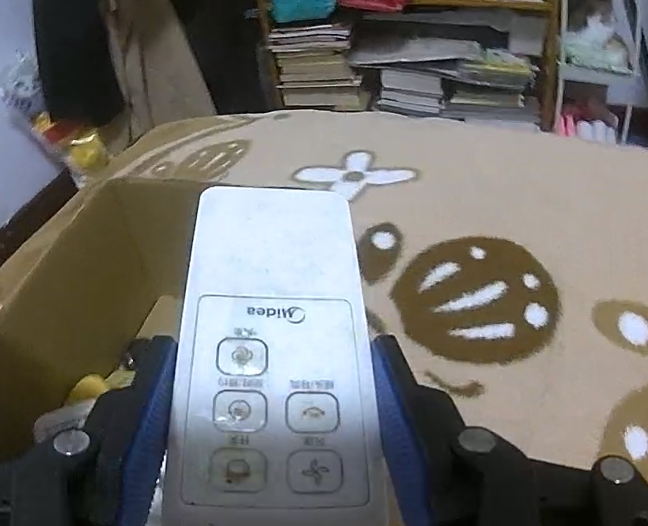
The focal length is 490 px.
The surface at <53, 247> or the surface at <98, 96>: which one is farther away from the camera? the surface at <98, 96>
The full bookshelf at <411, 89> or the grey remote at <275, 371>: which one is farther away from the camera? the full bookshelf
The surface at <33, 184> or the surface at <180, 363>: which one is farther away from the camera? the surface at <33, 184>
The surface at <317, 230> or the surface at <500, 198>: which one is farther away from the camera? the surface at <500, 198>
Compute the depth of the surface at <151, 79> in camera coordinates. Give it in inches. 42.4 inches from the camera.
